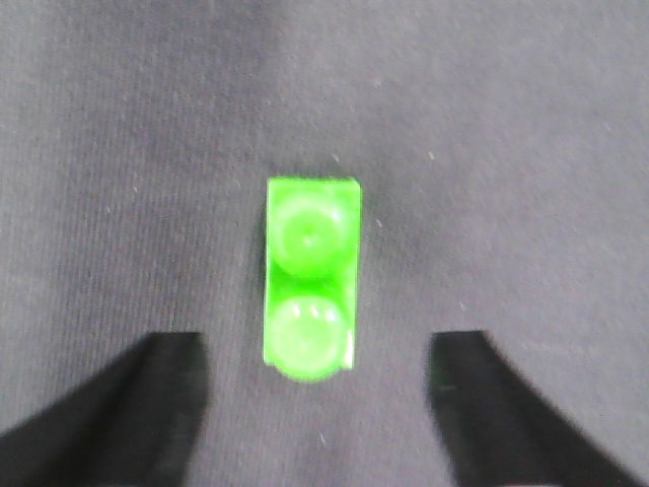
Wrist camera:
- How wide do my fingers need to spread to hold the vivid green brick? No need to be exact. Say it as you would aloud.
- one inch
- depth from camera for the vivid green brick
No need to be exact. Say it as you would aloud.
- six inches
